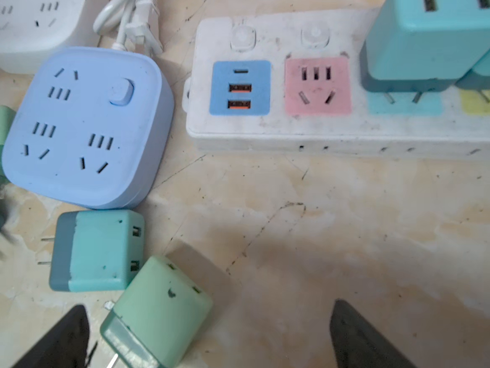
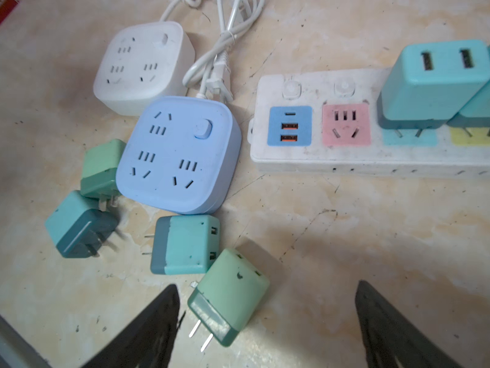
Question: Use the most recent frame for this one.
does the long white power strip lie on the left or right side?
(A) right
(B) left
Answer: A

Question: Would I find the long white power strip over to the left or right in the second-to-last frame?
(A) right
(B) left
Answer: A

